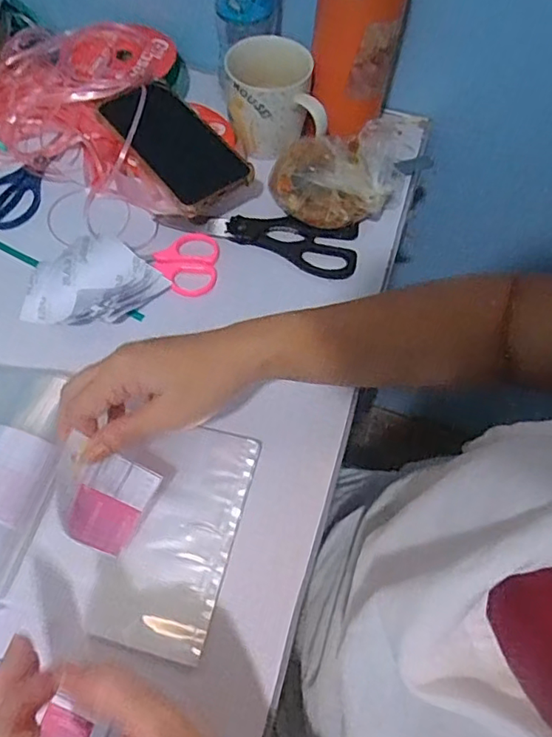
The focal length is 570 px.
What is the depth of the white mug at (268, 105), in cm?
55.7
